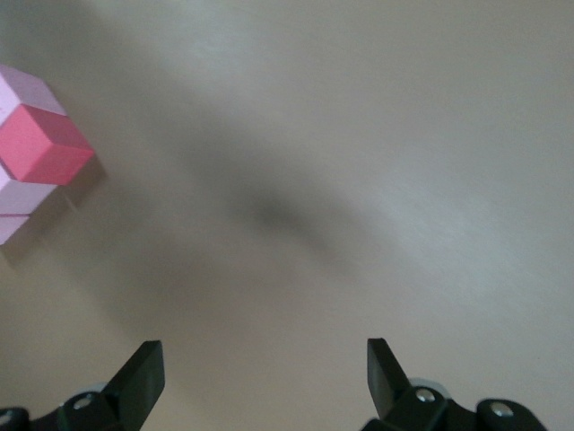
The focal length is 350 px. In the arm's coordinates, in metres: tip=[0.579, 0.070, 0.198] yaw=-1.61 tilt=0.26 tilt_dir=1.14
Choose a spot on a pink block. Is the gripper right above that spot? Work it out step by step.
Pink block: at (11, 224)
Spot straight below the gripper: (322, 271)
Error right in the picture ≈ -0.382 m
Error up in the picture ≈ 0.050 m
Picture right, in the arm's axes = (cos(yaw), sin(yaw)) = (cos(-1.61), sin(-1.61)) = (-0.039, -0.999)
Picture up, in the arm's axes = (-sin(yaw), cos(yaw)) = (0.999, -0.039)
Move = error right · picture right + error up · picture up = -0.382 · (-0.039, -0.999) + 0.050 · (0.999, -0.039) = (0.065, 0.380) m
New position = tip + move = (0.579, 0.070) + (0.065, 0.380) = (0.644, 0.450) m
Length of the move = √(0.065² + 0.380²) = 0.386 m
Lined up (within 0.02 m)? 0.386 ≥ 0.02, so no
